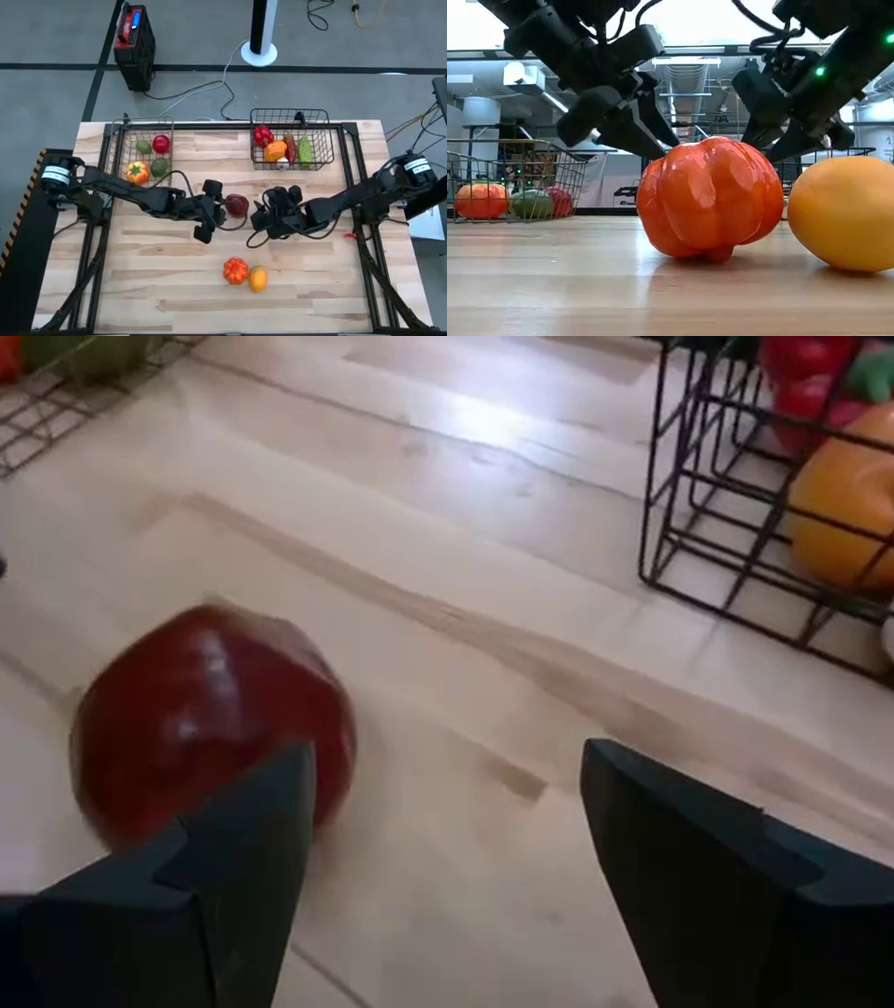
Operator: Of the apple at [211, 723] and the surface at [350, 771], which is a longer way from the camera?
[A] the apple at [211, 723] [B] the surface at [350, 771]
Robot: B
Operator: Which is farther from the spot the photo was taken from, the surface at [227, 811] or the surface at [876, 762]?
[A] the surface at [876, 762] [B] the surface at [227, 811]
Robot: A
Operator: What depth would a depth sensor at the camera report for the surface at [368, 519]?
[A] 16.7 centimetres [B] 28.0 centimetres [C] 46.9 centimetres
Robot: B
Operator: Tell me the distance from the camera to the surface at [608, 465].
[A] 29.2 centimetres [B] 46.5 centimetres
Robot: A
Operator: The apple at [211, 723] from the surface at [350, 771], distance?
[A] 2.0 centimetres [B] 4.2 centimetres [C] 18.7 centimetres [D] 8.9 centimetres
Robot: B
